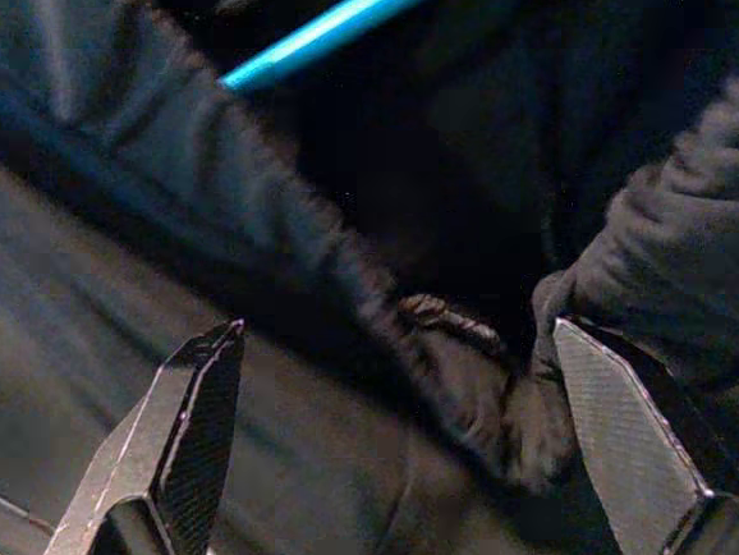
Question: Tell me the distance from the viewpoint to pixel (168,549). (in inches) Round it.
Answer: 3 inches

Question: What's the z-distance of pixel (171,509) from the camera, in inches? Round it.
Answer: 3 inches

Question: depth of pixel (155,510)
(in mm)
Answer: 69 millimeters

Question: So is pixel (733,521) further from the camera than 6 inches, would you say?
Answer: No

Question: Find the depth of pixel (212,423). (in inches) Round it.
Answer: 3 inches

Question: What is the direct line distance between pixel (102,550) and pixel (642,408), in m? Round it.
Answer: 0.08 meters

